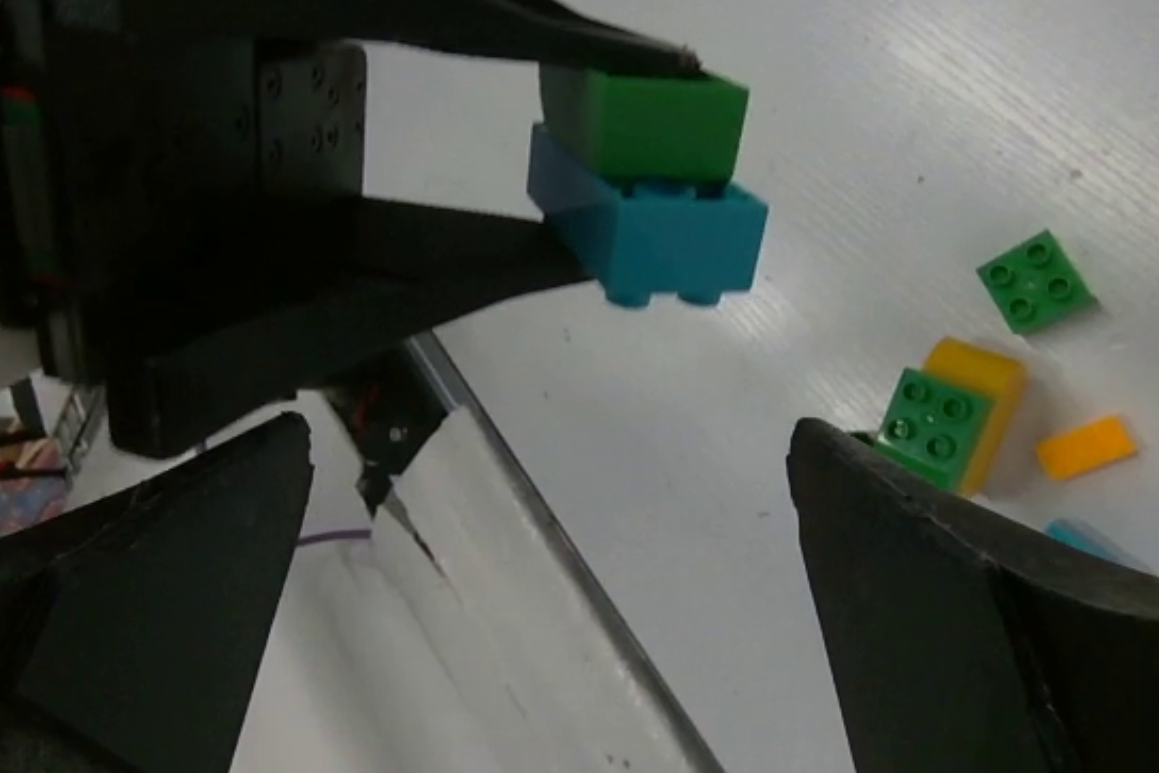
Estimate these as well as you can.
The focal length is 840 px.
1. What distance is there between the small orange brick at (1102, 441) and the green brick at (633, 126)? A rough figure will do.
Close to 27cm.
